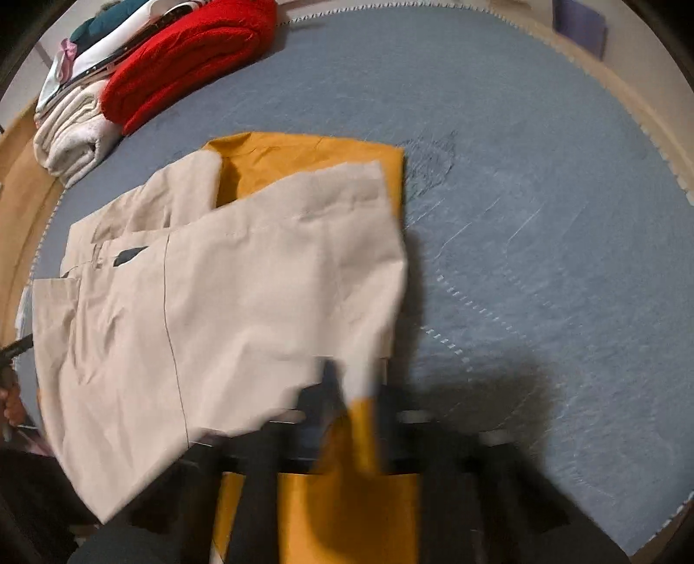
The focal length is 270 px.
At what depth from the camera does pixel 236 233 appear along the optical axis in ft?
0.554

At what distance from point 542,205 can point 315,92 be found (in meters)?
0.339

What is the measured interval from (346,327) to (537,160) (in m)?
0.258

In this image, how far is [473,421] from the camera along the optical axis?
14.5 centimetres

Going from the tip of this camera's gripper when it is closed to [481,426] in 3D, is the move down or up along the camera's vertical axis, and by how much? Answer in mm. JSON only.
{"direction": "down", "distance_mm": 50}

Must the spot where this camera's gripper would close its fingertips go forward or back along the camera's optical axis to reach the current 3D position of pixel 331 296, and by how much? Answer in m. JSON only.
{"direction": "forward", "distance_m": 0.024}

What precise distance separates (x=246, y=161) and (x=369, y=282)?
0.207 metres

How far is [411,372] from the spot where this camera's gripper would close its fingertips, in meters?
0.056

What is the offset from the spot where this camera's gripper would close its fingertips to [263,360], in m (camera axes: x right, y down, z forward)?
(-0.050, 0.003, 0.017)

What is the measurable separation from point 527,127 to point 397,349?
0.300 metres

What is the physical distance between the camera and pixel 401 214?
0.207 m

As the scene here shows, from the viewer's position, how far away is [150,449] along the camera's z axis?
136 mm

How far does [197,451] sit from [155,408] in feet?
0.427

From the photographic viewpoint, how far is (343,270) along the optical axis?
158 millimetres

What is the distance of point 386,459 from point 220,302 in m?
0.139

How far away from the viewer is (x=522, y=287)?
167mm

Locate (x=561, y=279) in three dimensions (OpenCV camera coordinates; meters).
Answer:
(0.167, -0.010, 0.161)

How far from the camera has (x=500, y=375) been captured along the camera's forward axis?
0.496 feet

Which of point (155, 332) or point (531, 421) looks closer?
point (531, 421)

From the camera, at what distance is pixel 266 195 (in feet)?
0.566

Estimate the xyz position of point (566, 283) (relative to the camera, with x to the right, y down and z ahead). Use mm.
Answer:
(172, -7, 159)

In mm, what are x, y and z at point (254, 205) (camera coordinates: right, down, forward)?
(-65, -61, 172)

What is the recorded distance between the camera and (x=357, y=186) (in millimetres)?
174
